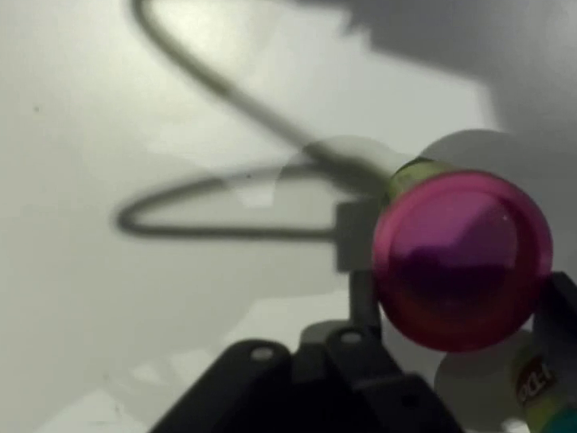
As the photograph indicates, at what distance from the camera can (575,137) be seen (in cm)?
20.5

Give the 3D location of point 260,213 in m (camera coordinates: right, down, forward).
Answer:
(-0.010, -0.001, 0.223)

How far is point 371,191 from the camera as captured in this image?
0.217m

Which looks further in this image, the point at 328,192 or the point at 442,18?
the point at 328,192

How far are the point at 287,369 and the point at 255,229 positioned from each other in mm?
111

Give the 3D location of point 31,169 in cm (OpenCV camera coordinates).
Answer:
(-9.2, -1.7, 22.3)

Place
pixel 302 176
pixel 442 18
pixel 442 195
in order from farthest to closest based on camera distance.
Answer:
pixel 302 176 > pixel 442 18 > pixel 442 195

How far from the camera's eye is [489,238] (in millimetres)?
161

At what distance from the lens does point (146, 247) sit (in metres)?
0.230

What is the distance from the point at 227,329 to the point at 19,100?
112 mm

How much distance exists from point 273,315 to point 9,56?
5.17 inches

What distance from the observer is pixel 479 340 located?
6.30 inches

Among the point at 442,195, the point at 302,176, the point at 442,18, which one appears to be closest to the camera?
the point at 442,195

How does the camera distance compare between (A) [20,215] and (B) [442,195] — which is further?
(A) [20,215]

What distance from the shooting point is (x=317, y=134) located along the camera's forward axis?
21.2 cm

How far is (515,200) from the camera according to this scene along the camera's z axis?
0.507ft

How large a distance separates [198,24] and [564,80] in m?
0.129

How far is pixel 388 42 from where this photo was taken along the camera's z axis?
0.200 meters

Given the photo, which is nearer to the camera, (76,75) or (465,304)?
(465,304)

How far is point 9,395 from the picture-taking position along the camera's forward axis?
254 millimetres

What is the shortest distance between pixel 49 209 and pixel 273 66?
0.325 ft

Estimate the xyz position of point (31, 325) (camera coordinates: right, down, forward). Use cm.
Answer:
(-10.1, 4.3, 24.3)

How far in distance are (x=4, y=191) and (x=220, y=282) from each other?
85 millimetres
